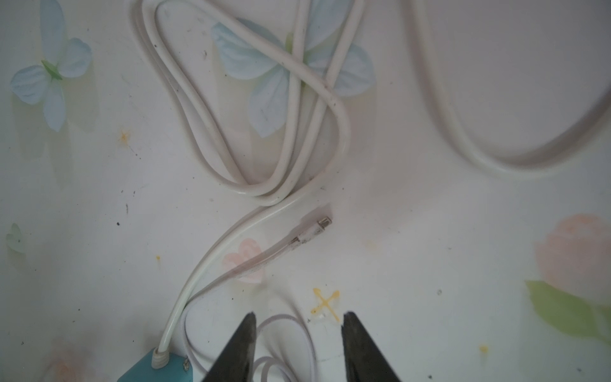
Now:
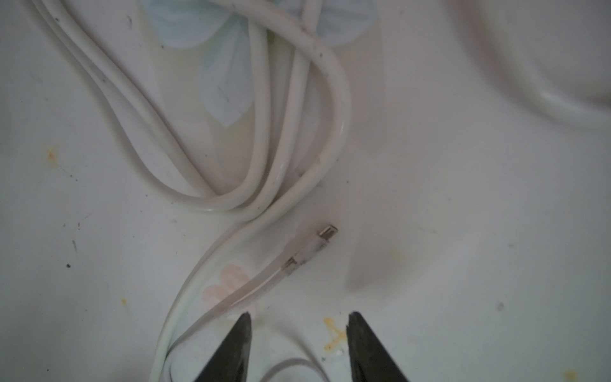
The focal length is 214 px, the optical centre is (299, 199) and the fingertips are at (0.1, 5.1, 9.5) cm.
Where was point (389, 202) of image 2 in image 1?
[369, 206]
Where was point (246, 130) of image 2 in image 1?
[276, 142]
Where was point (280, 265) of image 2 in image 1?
[286, 242]
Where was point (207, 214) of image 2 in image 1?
[239, 196]
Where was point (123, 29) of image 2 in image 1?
[199, 59]
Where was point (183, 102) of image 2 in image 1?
[234, 115]
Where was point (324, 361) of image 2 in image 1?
[309, 322]
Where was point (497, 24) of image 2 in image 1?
[445, 104]
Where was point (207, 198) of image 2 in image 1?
[242, 185]
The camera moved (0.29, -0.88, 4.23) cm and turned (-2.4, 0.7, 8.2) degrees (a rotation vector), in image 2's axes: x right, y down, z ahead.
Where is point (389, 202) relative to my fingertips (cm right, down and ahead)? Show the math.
Same point in image 1: (369, 206)
Lens distortion: small
Without the rotation = (369, 206) rotated by (2.4, -0.7, -8.2) degrees = (366, 187)
Shift in x = 366 - 389 = -23 px
Pixels from centre = 366 - 299 = 67 px
Depth = (focal length * move right - pixels from centre * move ahead) / shift = (214 * 0.29 - 67 * 4.23) / (-23) = (62.06 - 283.41) / (-23) = -221.35 / (-23) = 9.6 cm
Right of the camera = (x - centre x) * depth / focal length = (389 - 299) * 9.6 / 214 = 4.0 cm
Down from the camera = (y - centre y) * depth / focal length = (202 - 199) * 9.6 / 214 = 0.1 cm
Offset = (right, down, depth) - fingertips = (4.0, 0.1, 9.6) - (0.1, 5.1, 9.5) = (3.9, -5.0, 0.1) cm
Between the fingers? no
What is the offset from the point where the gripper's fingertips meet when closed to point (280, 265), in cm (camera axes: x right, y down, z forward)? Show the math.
Same point in image 1: (286, 242)
Lens distortion: small
Without the rotation = (286, 242) rotated by (2.4, -0.7, -8.2) degrees = (289, 234)
Shift in y = 234 - 265 = -31 px
Pixels from centre = 234 - 199 = 35 px
Depth = (focal length * move down - pixels from centre * move ahead) / shift = (214 * (-0.88) - 35 * 4.23) / (-31) = (-188.32 - 148.05) / (-31) = -336.37 / (-31) = 10.9 cm
Right of the camera ≈ -1.0 cm
Down from the camera ≈ 3.1 cm
Offset = (right, down, depth) - fingertips = (-1.0, 3.1, 10.9) - (0.1, 5.1, 9.5) = (-1.1, -2.0, 1.4) cm
Between the fingers? no
